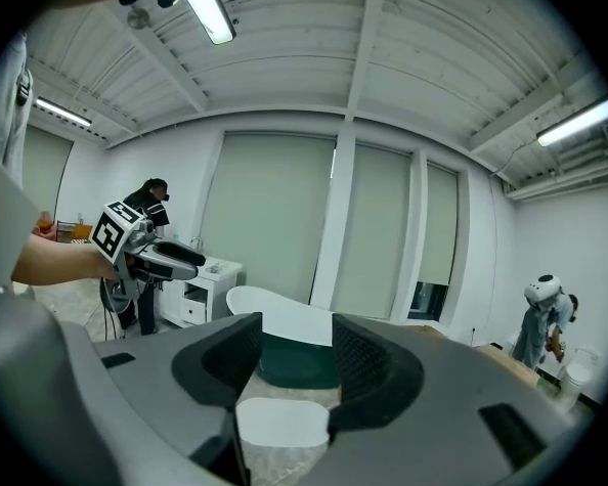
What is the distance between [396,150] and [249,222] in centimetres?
203.1

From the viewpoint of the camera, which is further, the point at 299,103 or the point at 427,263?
the point at 427,263

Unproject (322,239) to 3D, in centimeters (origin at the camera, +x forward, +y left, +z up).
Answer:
(154.5, -19.0, 3.0)

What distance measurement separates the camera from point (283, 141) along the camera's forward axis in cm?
168.1

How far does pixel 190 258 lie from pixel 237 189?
167.9 centimetres

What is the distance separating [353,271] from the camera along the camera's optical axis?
1652mm

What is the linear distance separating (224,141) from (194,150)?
41.8cm

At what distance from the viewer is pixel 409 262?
150.9cm

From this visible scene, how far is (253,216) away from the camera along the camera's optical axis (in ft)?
5.602

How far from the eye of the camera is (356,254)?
5.417ft

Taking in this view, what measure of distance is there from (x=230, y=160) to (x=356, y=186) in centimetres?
159.5

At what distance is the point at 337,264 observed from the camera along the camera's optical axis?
60.54 inches

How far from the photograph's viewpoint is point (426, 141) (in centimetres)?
141.6

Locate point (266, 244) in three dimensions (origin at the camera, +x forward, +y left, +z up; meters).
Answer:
(1.708, 0.421, -0.013)

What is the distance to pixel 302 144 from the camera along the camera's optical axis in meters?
1.674

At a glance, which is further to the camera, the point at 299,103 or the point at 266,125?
the point at 266,125

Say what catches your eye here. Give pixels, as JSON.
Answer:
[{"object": "mat", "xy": [278, 421]}]
